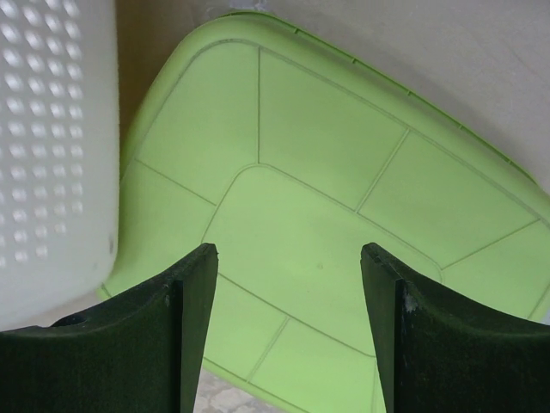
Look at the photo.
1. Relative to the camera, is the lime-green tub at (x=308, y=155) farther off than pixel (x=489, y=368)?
Yes
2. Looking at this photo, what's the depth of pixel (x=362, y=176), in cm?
23.8 cm
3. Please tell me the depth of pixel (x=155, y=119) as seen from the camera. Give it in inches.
9.5 in
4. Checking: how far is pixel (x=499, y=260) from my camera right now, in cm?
24.3 cm
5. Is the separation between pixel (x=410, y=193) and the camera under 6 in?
No
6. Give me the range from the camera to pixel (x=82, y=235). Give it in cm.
22.0 cm
